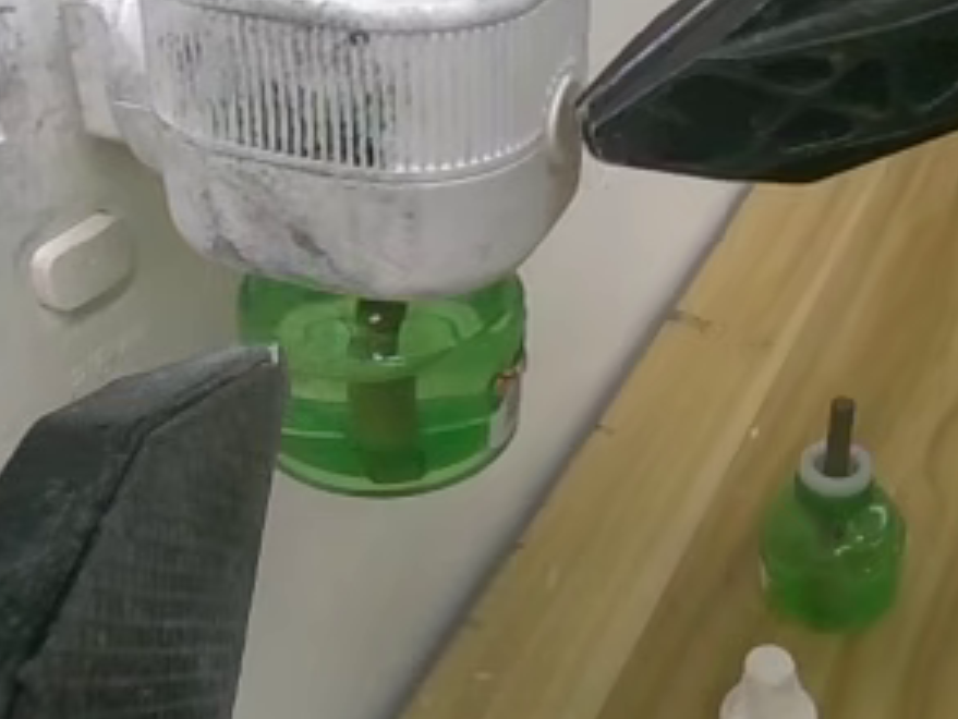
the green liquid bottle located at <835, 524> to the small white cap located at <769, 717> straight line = 62 millimetres.
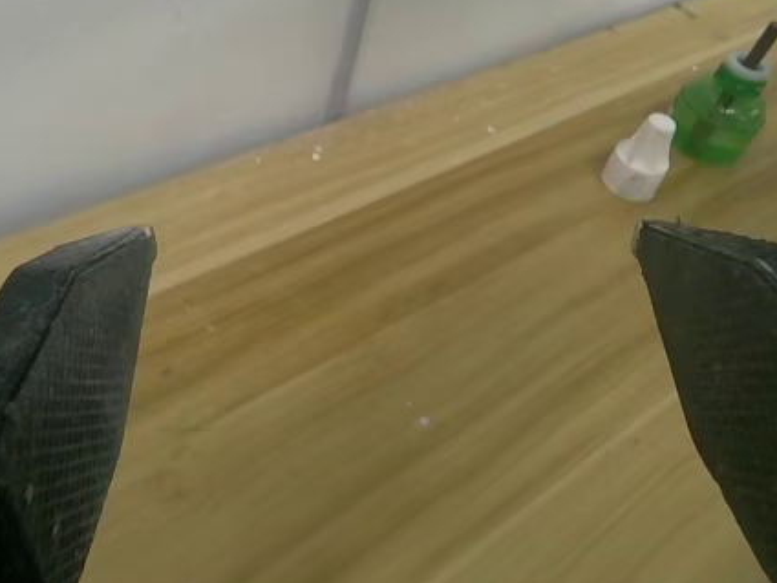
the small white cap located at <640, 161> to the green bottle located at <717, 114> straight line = 59 millimetres.
